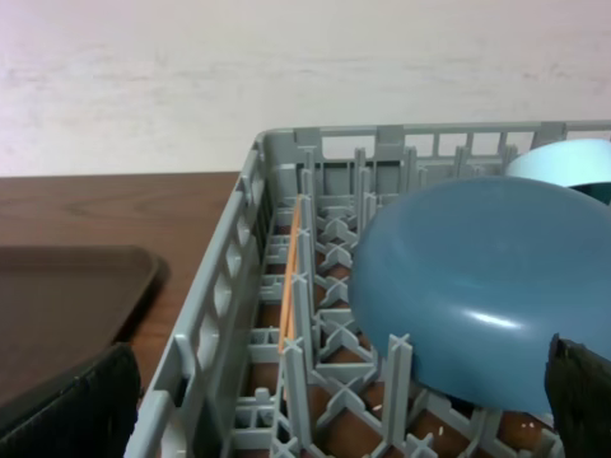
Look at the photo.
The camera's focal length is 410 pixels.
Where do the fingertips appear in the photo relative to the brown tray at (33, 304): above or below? below
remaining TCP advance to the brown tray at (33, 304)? 22.9 cm
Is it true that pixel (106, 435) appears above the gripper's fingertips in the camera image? no
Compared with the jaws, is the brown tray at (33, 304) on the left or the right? left
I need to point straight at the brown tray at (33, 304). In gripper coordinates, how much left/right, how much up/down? left by 26.8 cm, down by 14.3 cm
